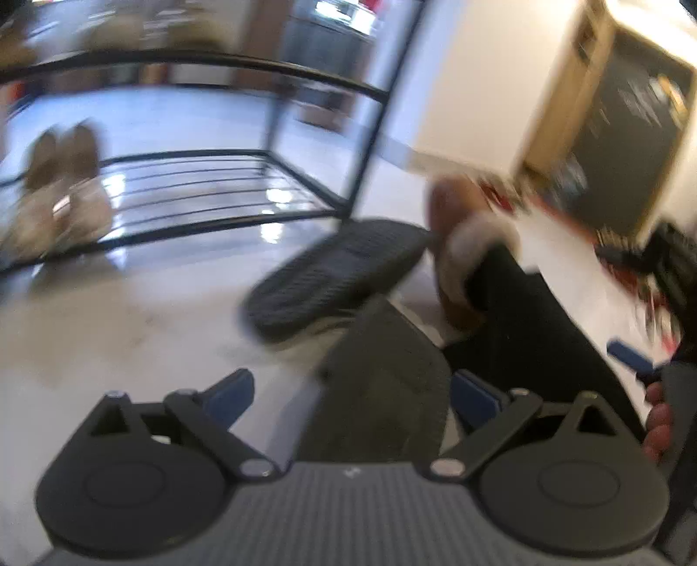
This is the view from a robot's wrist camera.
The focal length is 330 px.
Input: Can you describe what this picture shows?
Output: A gripper with two dark, rounded fingers faces some dark footwear lying on a pale, shiny floor, with a black metal rack holding shoes behind it and part of a person's hand at the right edge.
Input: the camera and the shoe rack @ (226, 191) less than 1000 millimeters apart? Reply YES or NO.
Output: YES
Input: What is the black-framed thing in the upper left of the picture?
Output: It is a metal rack with shoes on it.
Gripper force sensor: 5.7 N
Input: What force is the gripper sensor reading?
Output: The gripper force sensor reads 5.7 N.
